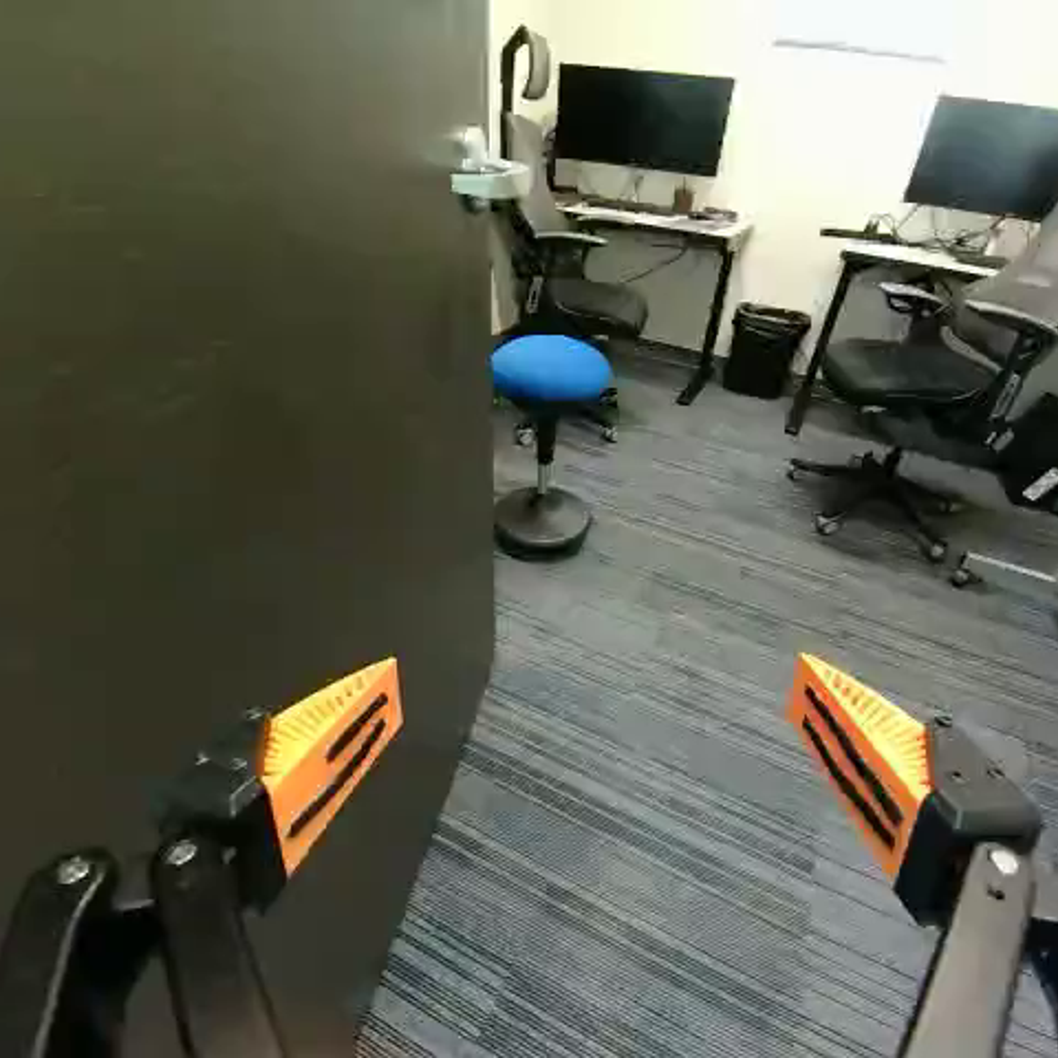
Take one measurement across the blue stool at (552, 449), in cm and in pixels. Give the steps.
True size ≈ 60.0 cm
Edges: (552, 336), (552, 556)
Size in the image = 556 - 336 = 220 px
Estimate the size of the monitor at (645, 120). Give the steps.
True size ≈ 78.0 cm
Edges: (558, 113), (723, 127)
Size in the image = √((723 - 558)² + (127 - 113)²) = 166 px
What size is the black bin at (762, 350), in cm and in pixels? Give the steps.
True size ≈ 31.3 cm
Edges: (732, 345), (793, 357)
Size in the image = √((793 - 732)² + (357 - 345)²) = 62 px
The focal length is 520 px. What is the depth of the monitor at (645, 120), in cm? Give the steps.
Depth = focal length × true size / size in the image = 520 × 78.0 / 166 = 244.3 cm
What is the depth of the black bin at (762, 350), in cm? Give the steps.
Depth = focal length × true size / size in the image = 520 × 31.3 / 62 = 262.5 cm
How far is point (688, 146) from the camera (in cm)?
232.6
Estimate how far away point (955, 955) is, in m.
0.085
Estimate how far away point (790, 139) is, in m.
2.291
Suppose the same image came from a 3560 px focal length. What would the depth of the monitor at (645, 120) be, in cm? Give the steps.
Depth = focal length × true size / size in the image = 3560 × 78.0 / 166 = 1672.8 cm
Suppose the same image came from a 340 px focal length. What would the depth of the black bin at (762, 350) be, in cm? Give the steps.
Depth = focal length × true size / size in the image = 340 × 31.3 / 62 = 171.6 cm
